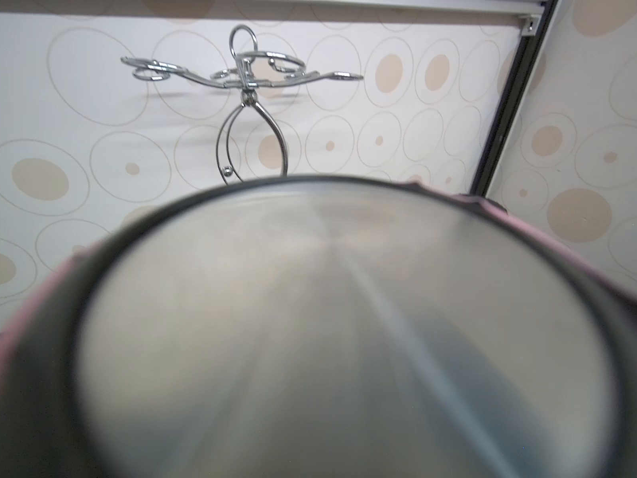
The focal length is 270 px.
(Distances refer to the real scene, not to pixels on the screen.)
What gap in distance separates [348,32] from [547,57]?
1.419ft

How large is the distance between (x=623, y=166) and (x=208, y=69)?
70.9cm

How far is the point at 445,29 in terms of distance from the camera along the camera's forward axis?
1.585ft

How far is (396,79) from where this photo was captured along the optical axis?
49.6cm

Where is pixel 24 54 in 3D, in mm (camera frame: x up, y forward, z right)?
(200, 304, -340)

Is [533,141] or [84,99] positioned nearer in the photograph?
[84,99]

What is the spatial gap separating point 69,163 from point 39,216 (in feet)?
0.300

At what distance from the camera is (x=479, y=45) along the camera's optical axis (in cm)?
52.6

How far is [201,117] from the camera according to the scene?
40.8 centimetres

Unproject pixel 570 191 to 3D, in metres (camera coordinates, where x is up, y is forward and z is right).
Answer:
(0.091, 0.552, 0.516)

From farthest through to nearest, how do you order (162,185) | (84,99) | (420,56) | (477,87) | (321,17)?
1. (477,87)
2. (420,56)
3. (162,185)
4. (321,17)
5. (84,99)

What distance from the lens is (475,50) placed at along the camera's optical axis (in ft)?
1.732

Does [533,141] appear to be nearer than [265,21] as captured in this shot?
No

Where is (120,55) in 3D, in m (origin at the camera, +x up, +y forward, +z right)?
(0.219, 0.337, -0.254)

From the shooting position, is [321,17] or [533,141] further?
[533,141]

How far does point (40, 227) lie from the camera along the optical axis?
1.282 ft

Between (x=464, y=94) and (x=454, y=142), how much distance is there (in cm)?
9.5

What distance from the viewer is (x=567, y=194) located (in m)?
0.557

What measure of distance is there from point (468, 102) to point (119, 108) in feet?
2.135

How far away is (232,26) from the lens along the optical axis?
36.6 cm

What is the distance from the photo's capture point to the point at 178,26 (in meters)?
0.344

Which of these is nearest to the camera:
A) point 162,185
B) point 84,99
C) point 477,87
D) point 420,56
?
point 84,99

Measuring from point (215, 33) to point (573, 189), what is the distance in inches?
27.65
